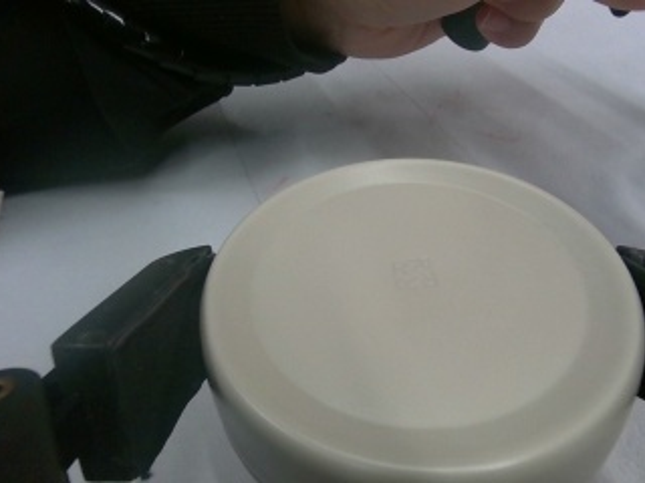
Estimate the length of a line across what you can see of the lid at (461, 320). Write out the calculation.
True span ≈ 7.2 cm
Endpoints: (202, 320), (643, 320)
Span in pixels = 643 − 202 = 441 px
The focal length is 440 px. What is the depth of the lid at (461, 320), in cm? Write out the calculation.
Distance from the camera = focal length × true span / span in pixels = 440 × 7.2 / 441 = 7.2 cm
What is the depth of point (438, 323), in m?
0.071
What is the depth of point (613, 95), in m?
0.220
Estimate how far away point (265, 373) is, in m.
0.065
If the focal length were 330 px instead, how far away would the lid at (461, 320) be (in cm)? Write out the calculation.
Distance from the camera = focal length × true span / span in pixels = 330 × 7.2 / 441 = 5.4 cm
